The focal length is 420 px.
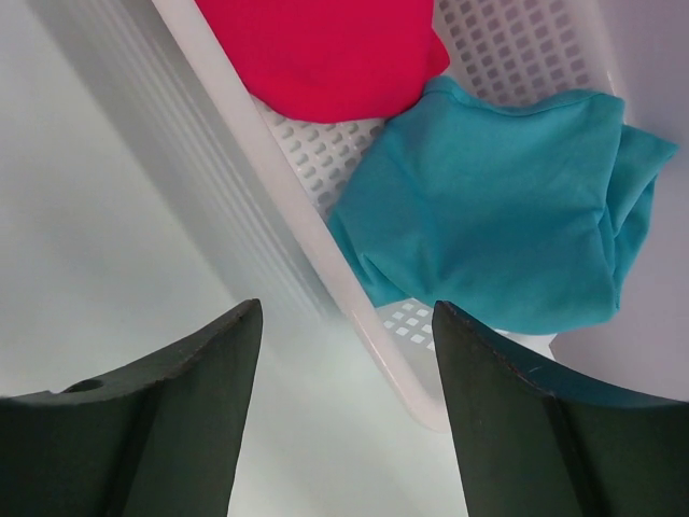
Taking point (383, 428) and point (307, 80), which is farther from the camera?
point (383, 428)

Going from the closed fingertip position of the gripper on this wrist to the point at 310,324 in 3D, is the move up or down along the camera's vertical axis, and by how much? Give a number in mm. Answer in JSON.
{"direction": "down", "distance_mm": 26}

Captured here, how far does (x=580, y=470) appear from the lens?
59mm

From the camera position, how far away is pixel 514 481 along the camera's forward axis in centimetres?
7.9

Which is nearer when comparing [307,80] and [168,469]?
[168,469]

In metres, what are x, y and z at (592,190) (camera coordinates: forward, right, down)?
(0.265, 0.155, -0.045)

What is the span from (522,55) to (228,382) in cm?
31.7

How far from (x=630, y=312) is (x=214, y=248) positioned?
0.369 meters

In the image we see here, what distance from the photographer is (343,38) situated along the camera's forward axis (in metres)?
0.261

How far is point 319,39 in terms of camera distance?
254 millimetres

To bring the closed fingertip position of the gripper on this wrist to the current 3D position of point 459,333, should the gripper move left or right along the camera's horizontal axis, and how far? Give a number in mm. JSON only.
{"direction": "right", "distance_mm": 32}

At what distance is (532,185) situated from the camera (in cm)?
27.0

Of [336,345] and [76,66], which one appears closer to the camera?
[76,66]

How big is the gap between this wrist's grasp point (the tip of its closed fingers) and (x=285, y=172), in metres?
0.057

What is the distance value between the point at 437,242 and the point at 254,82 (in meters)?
0.143

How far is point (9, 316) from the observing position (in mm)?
204

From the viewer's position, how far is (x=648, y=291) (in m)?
0.359

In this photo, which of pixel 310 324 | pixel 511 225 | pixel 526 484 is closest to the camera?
pixel 526 484

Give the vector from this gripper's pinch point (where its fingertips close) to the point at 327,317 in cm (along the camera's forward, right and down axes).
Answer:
(14.5, -1.4, 2.2)

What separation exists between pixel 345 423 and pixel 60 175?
23.4 centimetres

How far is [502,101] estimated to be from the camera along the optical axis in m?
0.324

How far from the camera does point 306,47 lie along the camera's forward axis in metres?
0.252

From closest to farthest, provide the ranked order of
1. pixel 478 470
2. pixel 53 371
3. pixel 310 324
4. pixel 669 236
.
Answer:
1. pixel 478 470
2. pixel 53 371
3. pixel 310 324
4. pixel 669 236

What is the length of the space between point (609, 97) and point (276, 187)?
24.5 centimetres

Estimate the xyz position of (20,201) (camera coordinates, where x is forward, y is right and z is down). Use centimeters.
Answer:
(20.8, -16.4, -3.0)

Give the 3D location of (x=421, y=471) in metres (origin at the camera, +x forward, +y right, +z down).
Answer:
(0.337, 0.058, 0.169)

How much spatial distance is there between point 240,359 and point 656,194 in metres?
0.330
